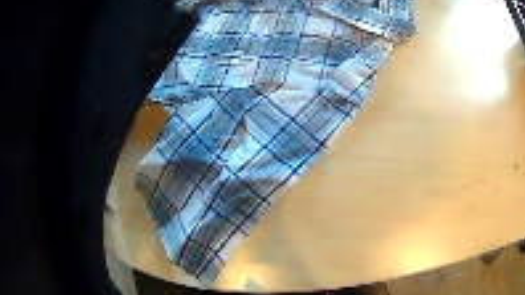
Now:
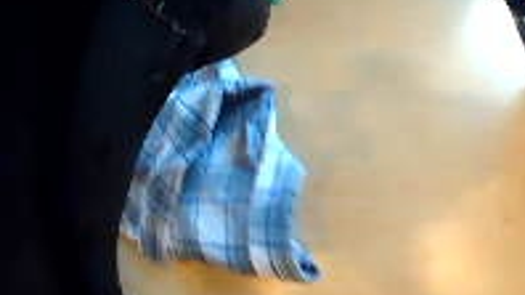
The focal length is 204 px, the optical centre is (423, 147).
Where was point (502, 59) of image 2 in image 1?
[496, 19]
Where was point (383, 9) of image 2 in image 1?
out of view
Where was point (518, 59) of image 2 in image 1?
[506, 22]
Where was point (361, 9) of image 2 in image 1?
out of view
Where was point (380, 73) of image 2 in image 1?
[422, 0]
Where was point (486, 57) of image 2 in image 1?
[486, 13]
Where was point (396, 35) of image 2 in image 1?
out of view
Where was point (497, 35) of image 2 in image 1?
[491, 4]
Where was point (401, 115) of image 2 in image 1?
[438, 25]
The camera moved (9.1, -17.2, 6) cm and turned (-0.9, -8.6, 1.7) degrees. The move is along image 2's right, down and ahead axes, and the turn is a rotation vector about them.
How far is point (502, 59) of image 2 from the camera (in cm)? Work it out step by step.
Match in image 1: (496, 19)
Lens distortion: too large to triangulate
Depth by eye ≈ 34.5 cm
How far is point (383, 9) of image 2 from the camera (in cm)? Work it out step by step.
Match in image 1: out of view, so can't triangulate
Depth by eye ≈ 28.2 cm
